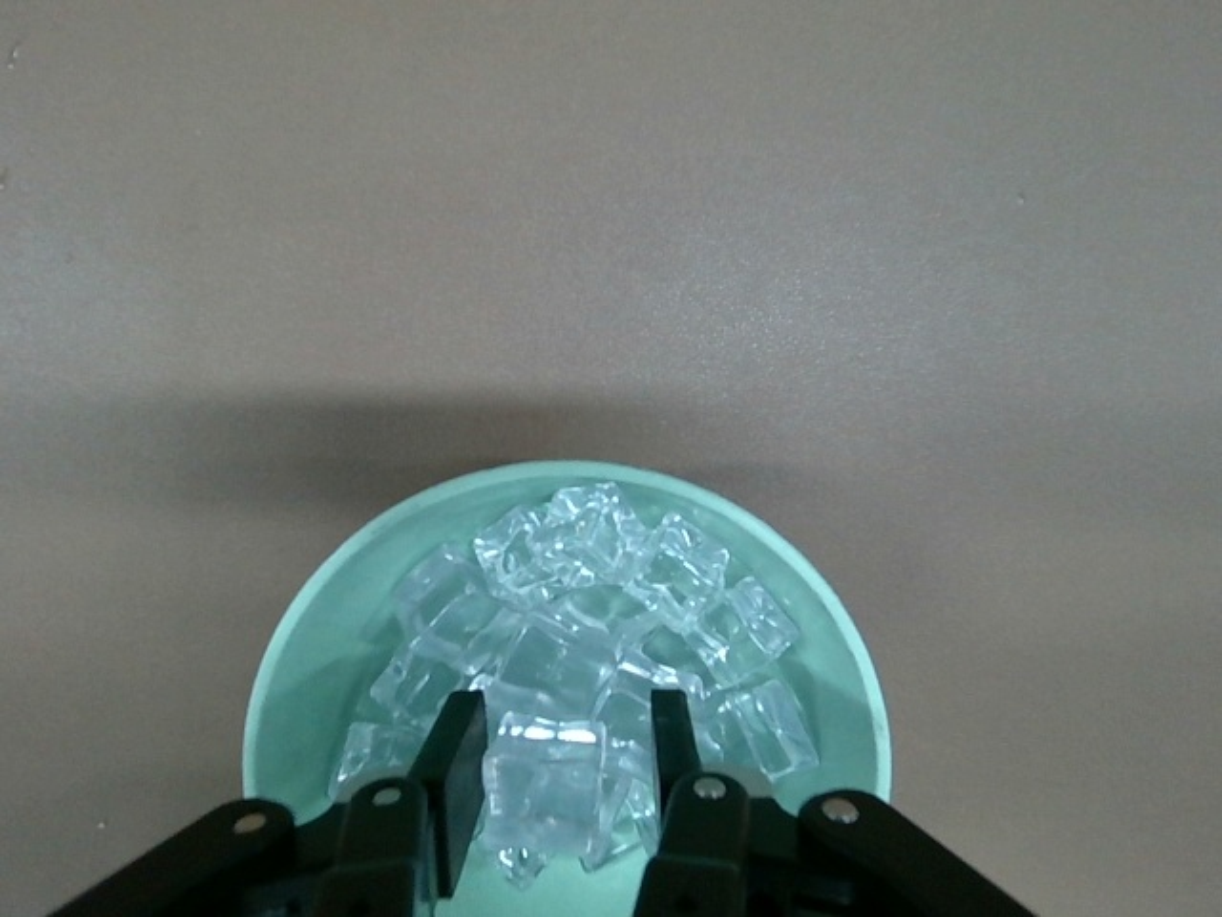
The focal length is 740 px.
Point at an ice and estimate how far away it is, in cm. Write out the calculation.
Position in the image: (745, 631)
Edge pixels: (704, 662), (776, 603)
Size in pixels = sqrt((776 - 704)**2 + (662 - 603)**2) = 93 px
Real size ~ 2.2 cm
Distance from the camera = focal length * real size / size in pixels = 740 * 2.2 / 93 = 17.5 cm
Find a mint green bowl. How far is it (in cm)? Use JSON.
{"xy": [333, 640], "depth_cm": 16.5}
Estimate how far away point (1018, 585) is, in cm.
19.8
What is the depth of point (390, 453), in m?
0.195
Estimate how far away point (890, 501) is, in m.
0.196
